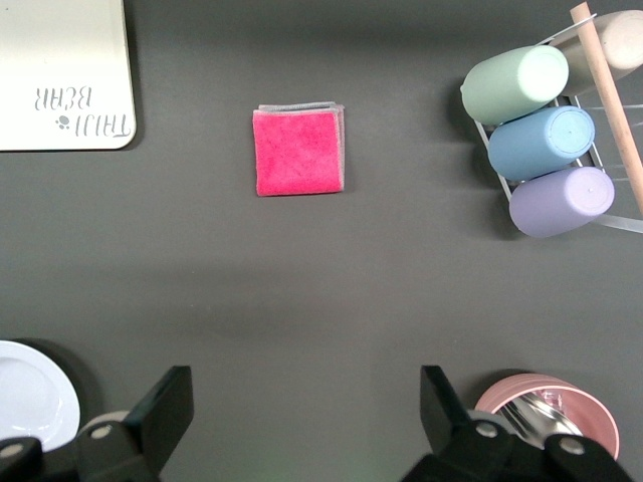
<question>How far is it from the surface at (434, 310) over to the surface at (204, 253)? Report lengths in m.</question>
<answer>approx. 0.357 meters</answer>
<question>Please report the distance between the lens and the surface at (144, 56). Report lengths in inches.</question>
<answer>approx. 20.8 inches</answer>
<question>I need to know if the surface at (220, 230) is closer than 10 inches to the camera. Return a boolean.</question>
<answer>false</answer>
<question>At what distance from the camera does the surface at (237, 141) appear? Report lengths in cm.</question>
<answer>approx. 54.7 centimeters</answer>
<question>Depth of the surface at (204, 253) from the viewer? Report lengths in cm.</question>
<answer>approx. 58.1 centimeters</answer>
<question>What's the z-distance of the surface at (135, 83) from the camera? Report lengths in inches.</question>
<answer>approx. 21.1 inches</answer>
